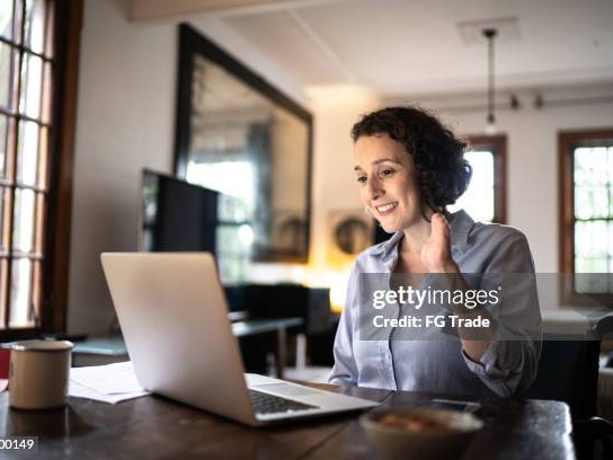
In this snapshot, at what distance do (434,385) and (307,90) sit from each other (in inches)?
224

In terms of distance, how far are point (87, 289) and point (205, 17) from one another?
68.6 inches

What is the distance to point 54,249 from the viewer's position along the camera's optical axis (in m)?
3.19

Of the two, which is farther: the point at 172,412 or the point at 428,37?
the point at 428,37

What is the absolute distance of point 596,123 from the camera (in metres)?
6.42

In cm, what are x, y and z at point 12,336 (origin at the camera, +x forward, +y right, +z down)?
(295, -138, 50)

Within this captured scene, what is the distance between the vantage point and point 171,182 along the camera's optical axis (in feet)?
12.0

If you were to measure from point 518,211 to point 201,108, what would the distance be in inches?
145

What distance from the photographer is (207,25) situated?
15.2ft

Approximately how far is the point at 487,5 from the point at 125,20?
7.98 feet

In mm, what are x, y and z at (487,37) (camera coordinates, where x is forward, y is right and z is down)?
(5021, 1427, -1516)

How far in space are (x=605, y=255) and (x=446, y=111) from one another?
2.18 metres

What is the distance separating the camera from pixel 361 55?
18.3 ft

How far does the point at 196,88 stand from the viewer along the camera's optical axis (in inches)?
176

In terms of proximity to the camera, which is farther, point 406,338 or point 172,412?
point 406,338

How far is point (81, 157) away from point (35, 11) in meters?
0.75

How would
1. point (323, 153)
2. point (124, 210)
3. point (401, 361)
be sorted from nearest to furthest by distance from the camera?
point (401, 361) < point (124, 210) < point (323, 153)

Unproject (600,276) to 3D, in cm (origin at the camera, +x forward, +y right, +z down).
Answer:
(589, 271, 43)

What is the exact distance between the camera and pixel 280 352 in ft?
15.6

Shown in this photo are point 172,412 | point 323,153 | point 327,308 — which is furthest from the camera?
point 323,153

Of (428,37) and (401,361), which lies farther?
(428,37)

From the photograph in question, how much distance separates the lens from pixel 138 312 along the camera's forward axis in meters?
1.09

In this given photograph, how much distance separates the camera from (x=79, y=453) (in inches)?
31.0
